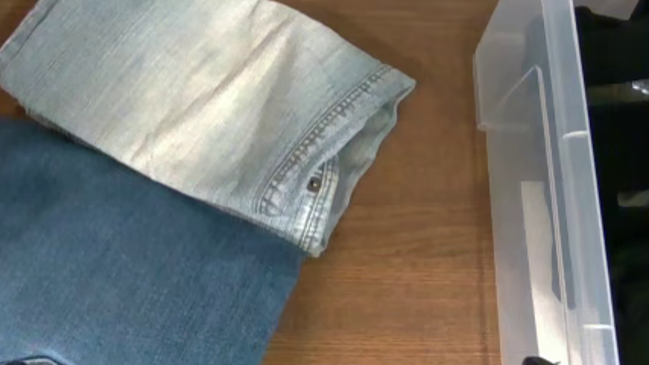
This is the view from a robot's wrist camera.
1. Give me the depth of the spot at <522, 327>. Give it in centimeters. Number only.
30.4
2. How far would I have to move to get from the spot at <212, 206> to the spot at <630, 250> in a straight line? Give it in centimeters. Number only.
24.2
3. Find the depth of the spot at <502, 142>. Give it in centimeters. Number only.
33.5
